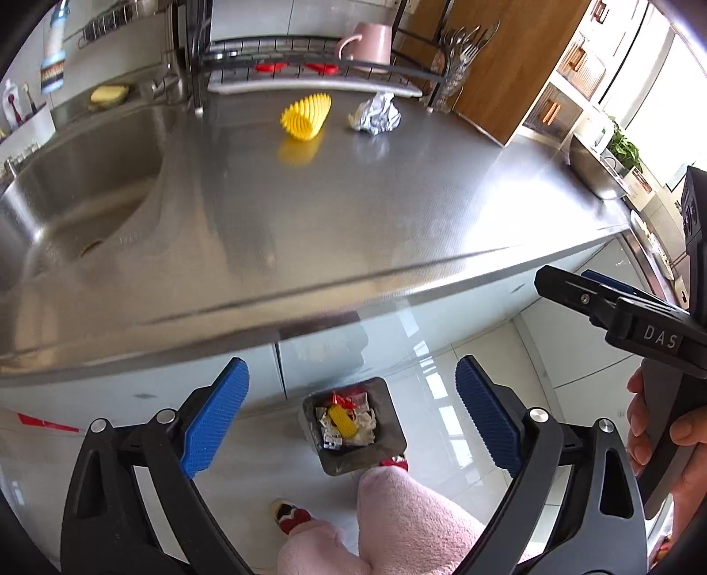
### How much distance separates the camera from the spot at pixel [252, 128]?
About 277 mm from the camera.

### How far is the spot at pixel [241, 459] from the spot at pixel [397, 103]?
Just about 1050 mm.

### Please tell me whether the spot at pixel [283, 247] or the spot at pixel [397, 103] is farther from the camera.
That would be the spot at pixel [397, 103].

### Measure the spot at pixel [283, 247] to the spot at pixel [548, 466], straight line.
It's about 201 mm.

